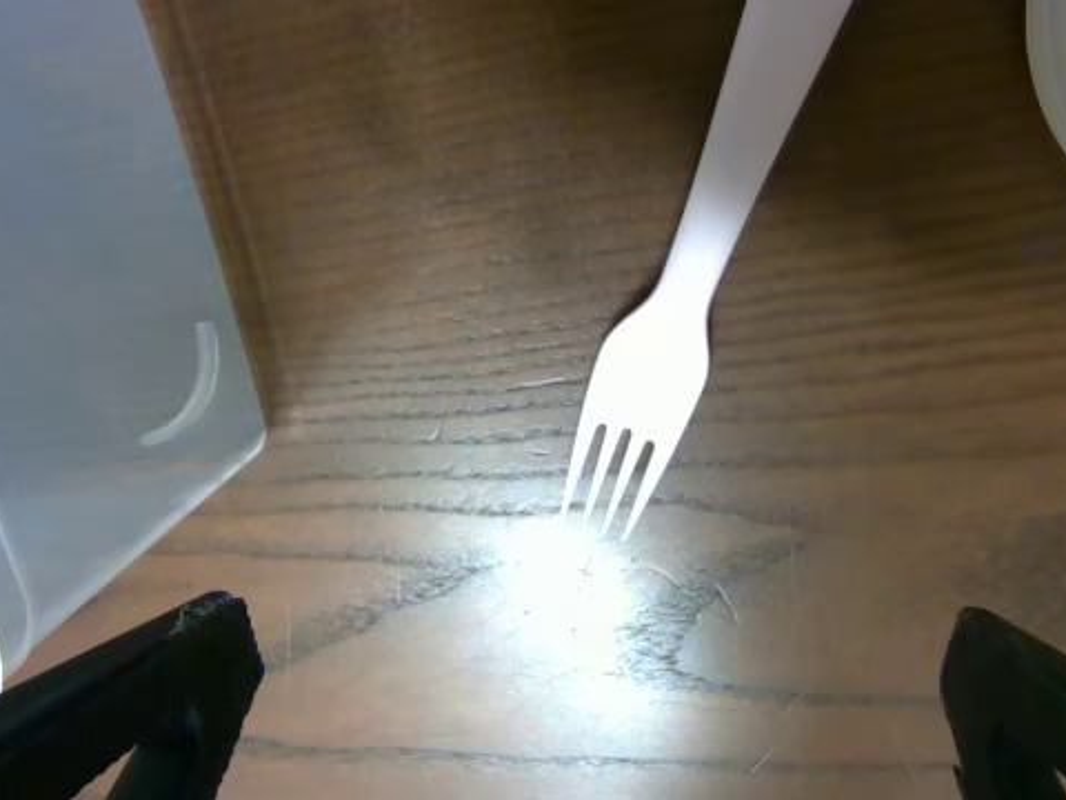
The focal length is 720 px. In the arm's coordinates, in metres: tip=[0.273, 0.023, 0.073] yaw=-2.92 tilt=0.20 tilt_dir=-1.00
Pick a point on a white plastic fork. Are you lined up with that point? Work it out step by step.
White plastic fork: at (651, 365)
Going straight down, the gripper lands at: (614, 455)
Gap right in the image ≈ 0.008 m
Gap up in the image ≈ 0.024 m
Image right, in the arm's axes = (cos(yaw), sin(yaw)) = (cos(-2.92), sin(-2.92)) = (-0.976, -0.220)
Image up, in the arm's axes = (-sin(yaw), cos(yaw)) = (0.220, -0.976)
Move = gap right × image right + gap up × image up = 0.008 × (-0.976, -0.220) + 0.024 × (0.220, -0.976) = (-0.003, -0.025) m
Target = tip + move = (0.273, 0.023) + (-0.003, -0.025) = (0.270, -0.002) m
Length of the move = √((-0.003)² + (-0.025)²) = 0.025 m
Lined up (within 0.02 m)? 0.025 ≥ 0.02, so no
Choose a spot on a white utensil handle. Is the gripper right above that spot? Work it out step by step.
White utensil handle: at (756, 134)
Going straight down, the gripper lands at: (614, 455)
Gap right in the image ≈ 0.029 m
Gap up in the image ≈ 0.073 m
Image right, in the arm's axes = (cos(yaw), sin(yaw)) = (cos(-2.92), sin(-2.92)) = (-0.976, -0.220)
Image up, in the arm's axes = (-sin(yaw), cos(yaw)) = (0.220, -0.976)
Move = gap right × image right + gap up × image up = 0.029 × (-0.976, -0.220) + 0.073 × (0.220, -0.976) = (-0.012, -0.078) m
Target = tip + move = (0.273, 0.023) + (-0.012, -0.078) = (0.261, -0.055) m
Length of the move = √((-0.012)² + (-0.078)²) = 0.079 m
Lined up (within 0.02 m)? 0.079 ≥ 0.02, so no
